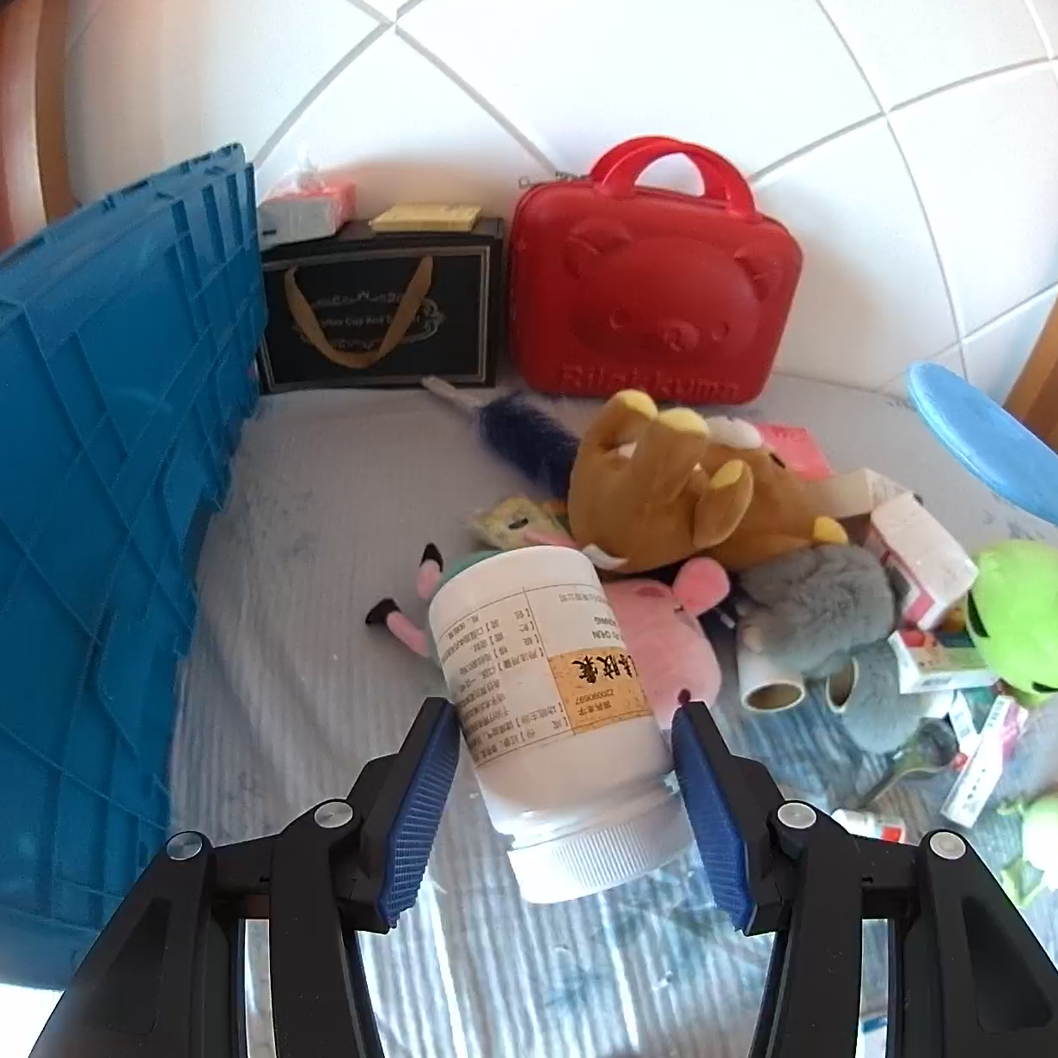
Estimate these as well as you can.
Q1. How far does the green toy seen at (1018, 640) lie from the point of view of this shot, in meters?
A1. Approximately 0.266 m.

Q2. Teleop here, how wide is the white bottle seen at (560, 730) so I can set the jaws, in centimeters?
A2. Around 4.0 cm across.

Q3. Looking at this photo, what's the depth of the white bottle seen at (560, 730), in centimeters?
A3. I'd say 10.4 cm.

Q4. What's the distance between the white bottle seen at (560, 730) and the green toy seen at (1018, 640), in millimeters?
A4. 355 mm or so.

